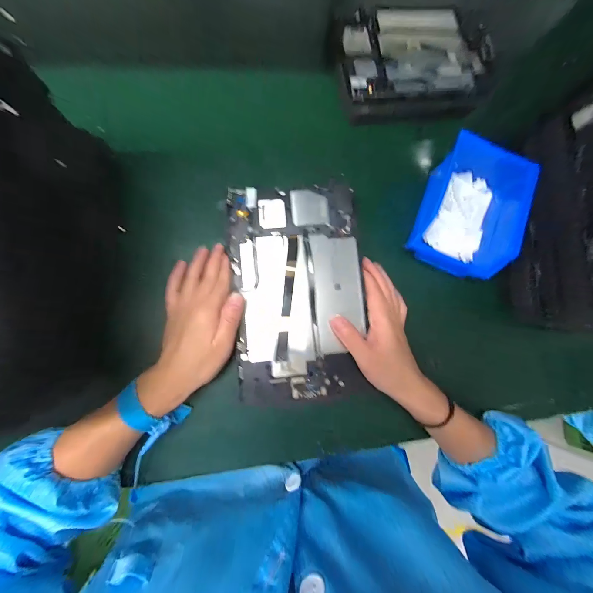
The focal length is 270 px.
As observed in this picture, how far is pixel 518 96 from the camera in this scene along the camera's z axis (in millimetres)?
350

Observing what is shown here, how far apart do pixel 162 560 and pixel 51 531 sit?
0.095m

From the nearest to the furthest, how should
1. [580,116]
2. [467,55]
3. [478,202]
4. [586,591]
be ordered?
[586,591] < [580,116] < [478,202] < [467,55]

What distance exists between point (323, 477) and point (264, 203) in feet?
1.055

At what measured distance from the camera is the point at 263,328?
298 millimetres

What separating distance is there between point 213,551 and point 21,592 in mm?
134

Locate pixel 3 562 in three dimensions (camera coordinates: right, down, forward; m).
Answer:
(-0.224, 0.203, 0.205)

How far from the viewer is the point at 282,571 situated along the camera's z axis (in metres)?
0.202

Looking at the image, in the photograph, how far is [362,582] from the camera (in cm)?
20.1

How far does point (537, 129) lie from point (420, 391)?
0.348m

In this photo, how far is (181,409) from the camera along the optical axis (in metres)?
0.292

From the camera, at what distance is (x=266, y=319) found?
29.8 centimetres

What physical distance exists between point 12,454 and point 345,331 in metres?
0.322

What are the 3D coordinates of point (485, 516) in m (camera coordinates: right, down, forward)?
(0.182, 0.212, 0.259)

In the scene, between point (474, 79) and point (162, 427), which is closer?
point (162, 427)

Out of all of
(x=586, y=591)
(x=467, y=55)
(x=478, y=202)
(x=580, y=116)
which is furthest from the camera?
(x=467, y=55)

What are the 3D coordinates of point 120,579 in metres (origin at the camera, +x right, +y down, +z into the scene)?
(-0.139, 0.223, 0.212)

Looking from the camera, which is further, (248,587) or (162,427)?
(162,427)

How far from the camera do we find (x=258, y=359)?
29.2 centimetres

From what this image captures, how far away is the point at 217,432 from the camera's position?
1.018 ft

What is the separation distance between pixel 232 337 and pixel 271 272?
8.2 centimetres

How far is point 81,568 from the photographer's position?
8.68 inches

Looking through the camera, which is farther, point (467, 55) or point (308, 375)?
point (467, 55)
